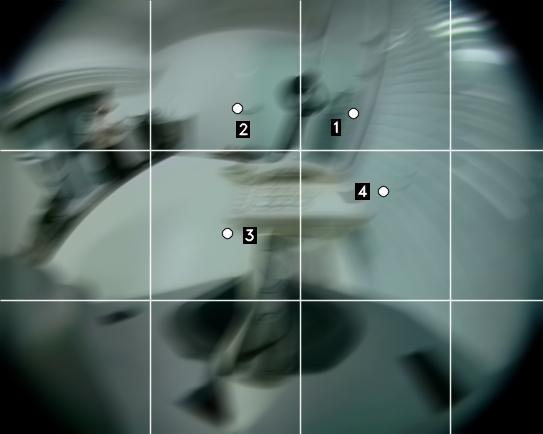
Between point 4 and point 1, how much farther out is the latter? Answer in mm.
Around 88 mm, I think.
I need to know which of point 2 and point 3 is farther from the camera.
Point 2 is the farther one.
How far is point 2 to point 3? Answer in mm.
I get 2408 mm.
